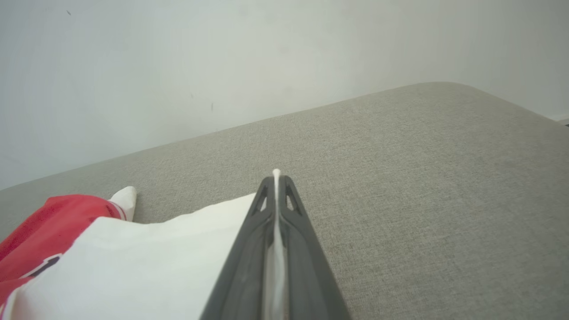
The additional distance from the camera to pixel (243, 64), beyond pixel (440, 227), is 12.1 inches.
The additional distance from the camera to pixel (57, 109), beyond pixel (318, 222), is 11.9 inches.
Measured from the camera, pixel (138, 104) is 19.2 inches away.
From the lens, pixel (232, 61) is about 17.8 inches away.
